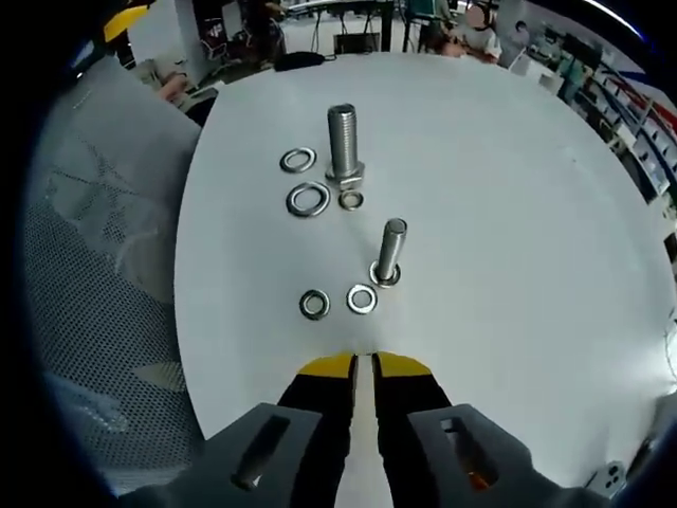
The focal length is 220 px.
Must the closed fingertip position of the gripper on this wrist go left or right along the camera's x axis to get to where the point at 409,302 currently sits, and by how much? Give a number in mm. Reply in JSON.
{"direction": "right", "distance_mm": 23}

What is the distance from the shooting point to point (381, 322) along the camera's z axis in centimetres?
13.1

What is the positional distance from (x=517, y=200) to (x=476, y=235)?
0.076 m

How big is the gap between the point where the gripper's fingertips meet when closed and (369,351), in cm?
0.5

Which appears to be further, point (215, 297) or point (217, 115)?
point (217, 115)

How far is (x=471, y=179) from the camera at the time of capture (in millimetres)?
180

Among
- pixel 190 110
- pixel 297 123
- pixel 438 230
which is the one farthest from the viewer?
pixel 190 110

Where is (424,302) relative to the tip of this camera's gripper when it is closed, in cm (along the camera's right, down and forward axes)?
(3.3, -2.5, 0.7)

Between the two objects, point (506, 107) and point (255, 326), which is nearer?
point (255, 326)

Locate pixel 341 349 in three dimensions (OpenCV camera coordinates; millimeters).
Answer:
(-8, 57, 125)

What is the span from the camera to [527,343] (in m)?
0.117

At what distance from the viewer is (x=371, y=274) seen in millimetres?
142

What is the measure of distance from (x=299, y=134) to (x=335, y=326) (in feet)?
0.655

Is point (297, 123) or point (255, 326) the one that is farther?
point (297, 123)

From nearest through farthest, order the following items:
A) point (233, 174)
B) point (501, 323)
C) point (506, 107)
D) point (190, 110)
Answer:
1. point (501, 323)
2. point (233, 174)
3. point (506, 107)
4. point (190, 110)

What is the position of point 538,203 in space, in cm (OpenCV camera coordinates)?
(19.1, -5.2, 17.0)

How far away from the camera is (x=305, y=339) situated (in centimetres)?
12.8

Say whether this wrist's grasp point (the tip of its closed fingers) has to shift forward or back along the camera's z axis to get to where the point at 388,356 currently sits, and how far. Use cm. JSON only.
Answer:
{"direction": "back", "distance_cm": 2.8}

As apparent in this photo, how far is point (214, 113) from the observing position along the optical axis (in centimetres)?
27.9

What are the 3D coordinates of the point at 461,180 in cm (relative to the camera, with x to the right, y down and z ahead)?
(9.7, -6.7, 17.9)

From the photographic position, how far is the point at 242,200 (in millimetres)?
178

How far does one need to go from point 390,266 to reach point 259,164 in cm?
17.0

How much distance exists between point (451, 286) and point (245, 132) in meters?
0.283

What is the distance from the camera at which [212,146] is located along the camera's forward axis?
0.226m

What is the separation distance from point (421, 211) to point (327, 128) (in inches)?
5.64

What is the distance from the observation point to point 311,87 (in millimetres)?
280

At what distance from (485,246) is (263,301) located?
165 mm
